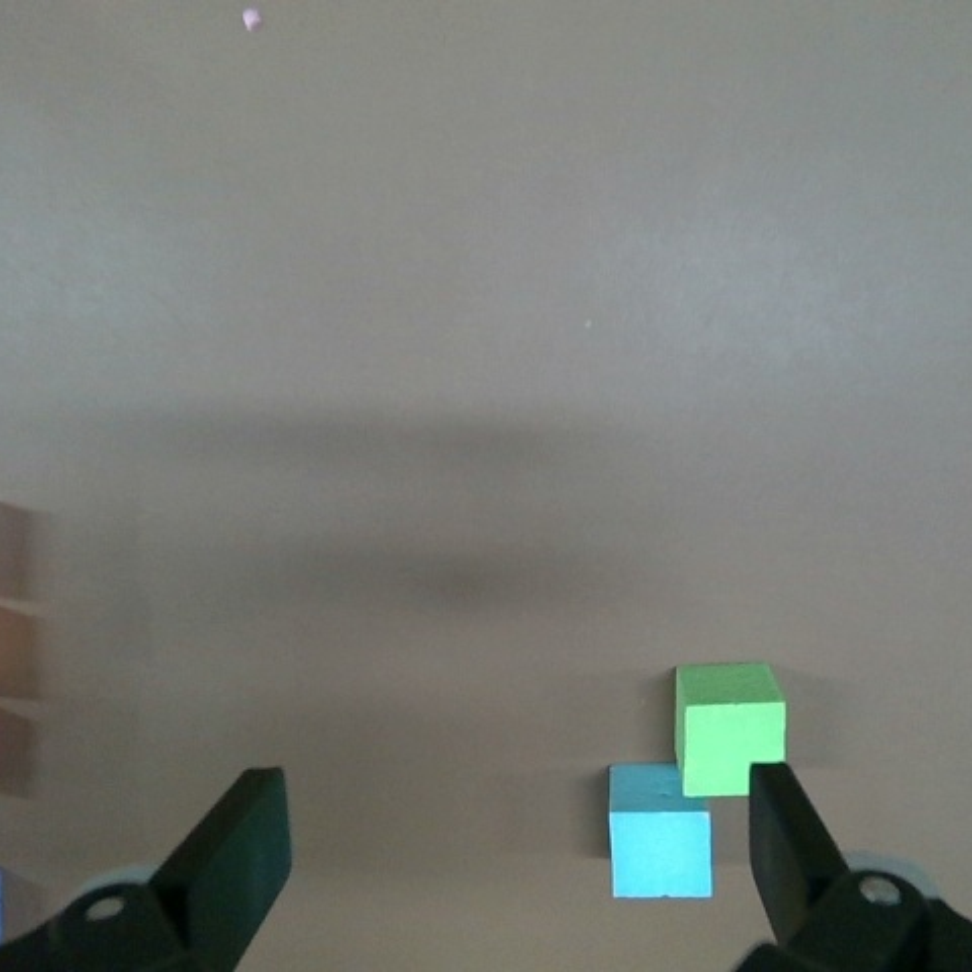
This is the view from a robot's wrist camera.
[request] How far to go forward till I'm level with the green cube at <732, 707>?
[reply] 28.6 centimetres
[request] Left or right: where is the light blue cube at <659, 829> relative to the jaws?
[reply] right
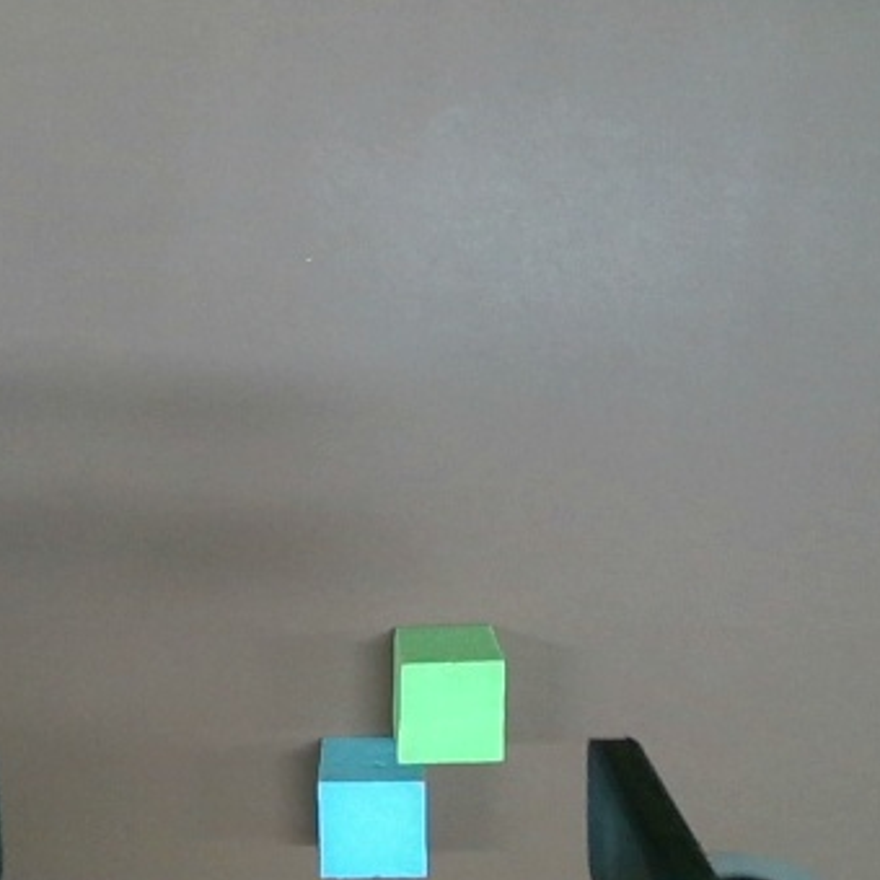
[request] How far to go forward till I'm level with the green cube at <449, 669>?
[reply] 37.9 centimetres
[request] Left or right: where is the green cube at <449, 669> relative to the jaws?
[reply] right
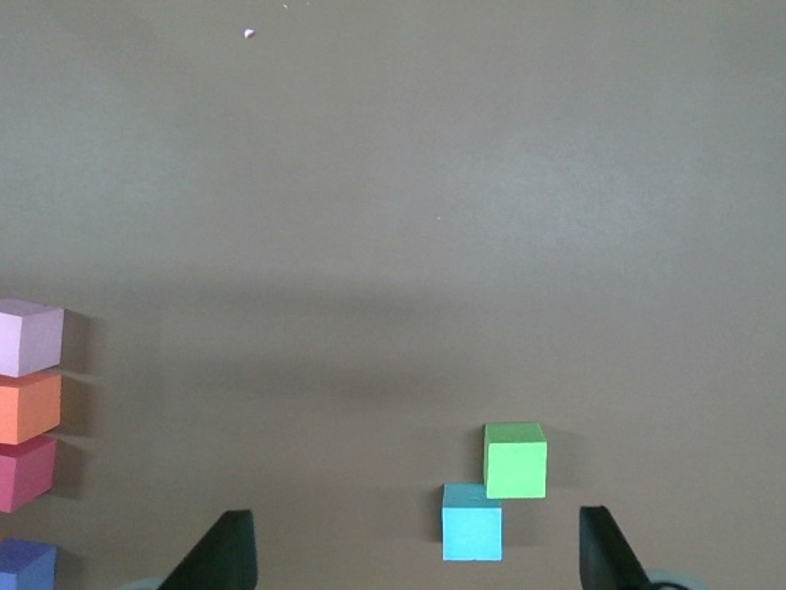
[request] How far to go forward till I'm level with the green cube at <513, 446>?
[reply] 37.8 centimetres
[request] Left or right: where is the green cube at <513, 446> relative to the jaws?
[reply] right
